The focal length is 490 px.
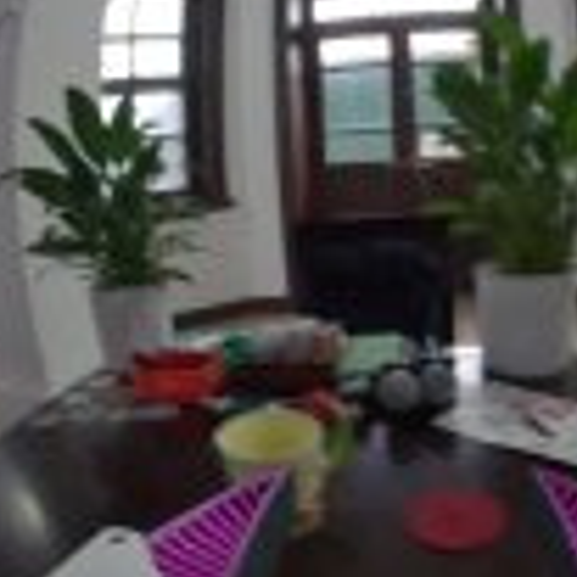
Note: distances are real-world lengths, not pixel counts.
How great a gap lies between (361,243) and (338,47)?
2622 mm

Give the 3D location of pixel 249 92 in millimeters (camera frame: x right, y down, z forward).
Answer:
(-324, -1343, 3216)

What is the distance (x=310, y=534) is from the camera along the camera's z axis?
1.436 feet

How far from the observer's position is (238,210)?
11.393 ft

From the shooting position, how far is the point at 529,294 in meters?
0.66

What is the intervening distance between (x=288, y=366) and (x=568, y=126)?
57.1 cm

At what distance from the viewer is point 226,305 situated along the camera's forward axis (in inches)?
139.58

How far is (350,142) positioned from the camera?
11.297 feet

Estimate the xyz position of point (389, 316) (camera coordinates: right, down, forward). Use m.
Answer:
(0.250, 0.070, 1.210)

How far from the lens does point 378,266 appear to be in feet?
3.93

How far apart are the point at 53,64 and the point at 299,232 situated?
3.414 feet

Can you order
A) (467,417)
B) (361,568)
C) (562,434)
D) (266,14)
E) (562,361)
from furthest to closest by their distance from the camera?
(266,14), (562,361), (467,417), (562,434), (361,568)

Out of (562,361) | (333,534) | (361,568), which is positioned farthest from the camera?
(562,361)

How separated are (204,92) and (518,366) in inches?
120.29

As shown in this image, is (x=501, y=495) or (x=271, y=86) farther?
(x=271, y=86)

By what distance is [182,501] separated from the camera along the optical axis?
1.690 feet

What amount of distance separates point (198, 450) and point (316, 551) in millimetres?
258

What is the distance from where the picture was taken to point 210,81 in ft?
10.41

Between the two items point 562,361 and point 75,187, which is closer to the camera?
point 562,361

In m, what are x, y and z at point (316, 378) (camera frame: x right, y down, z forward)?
(0.040, 0.137, 0.745)

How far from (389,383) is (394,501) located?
200 millimetres

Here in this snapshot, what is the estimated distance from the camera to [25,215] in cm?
137.4

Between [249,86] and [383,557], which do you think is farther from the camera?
[249,86]
